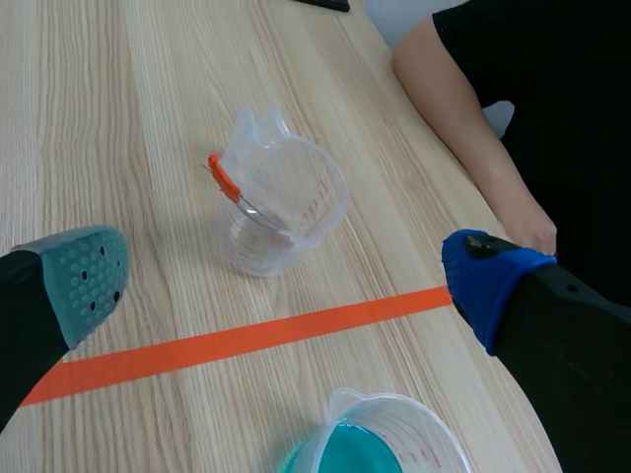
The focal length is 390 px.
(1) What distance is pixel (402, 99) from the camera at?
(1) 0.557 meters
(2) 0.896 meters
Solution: (1)
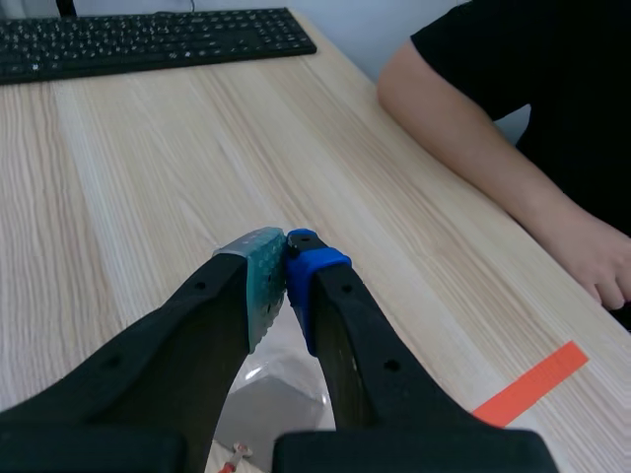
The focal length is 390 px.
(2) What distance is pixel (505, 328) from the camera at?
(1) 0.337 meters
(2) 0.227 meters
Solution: (1)
